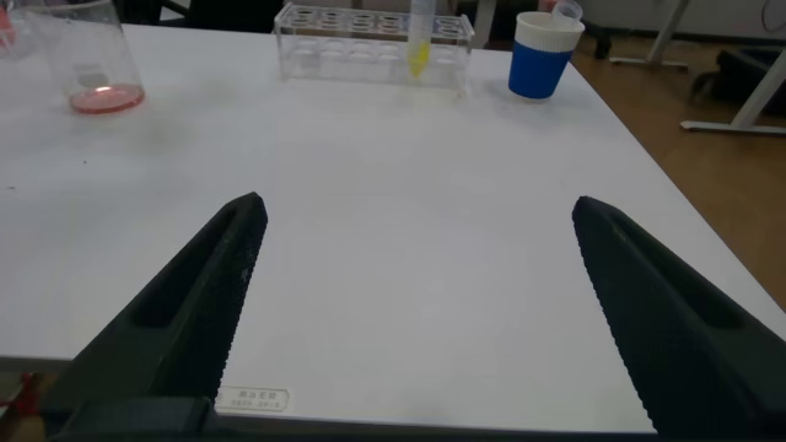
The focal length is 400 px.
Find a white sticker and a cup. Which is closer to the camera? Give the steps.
White sticker: pixel (238, 398), depth ≈ 21.8 cm
Cup: pixel (547, 38), depth ≈ 45.7 cm
Comparison: 21.8 < 45.7
Closer: white sticker
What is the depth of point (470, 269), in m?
0.299
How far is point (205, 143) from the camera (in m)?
0.397
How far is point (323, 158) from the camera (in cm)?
39.1
